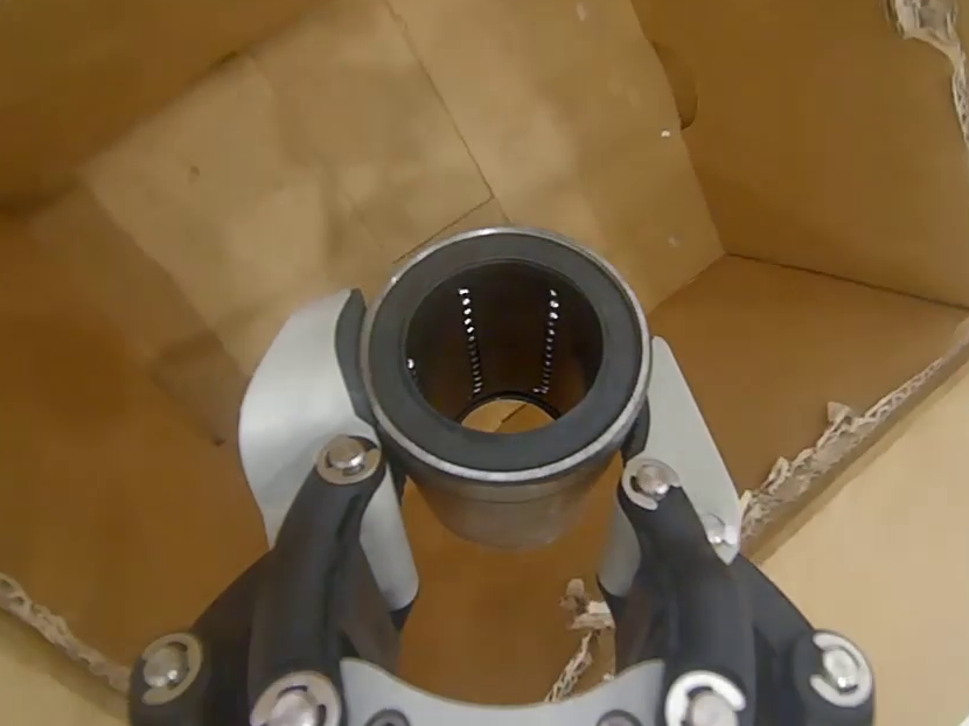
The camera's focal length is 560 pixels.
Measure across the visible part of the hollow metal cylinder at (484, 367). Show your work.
Physical size ≈ 5.1 cm
Endpoints: (378, 298), (614, 452)
Size in pixels = sqrt((614 - 378)^2 + (452 - 298)^2) = 282 px
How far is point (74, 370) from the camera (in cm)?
18.6
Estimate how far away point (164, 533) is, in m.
0.18
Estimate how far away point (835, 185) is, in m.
0.24
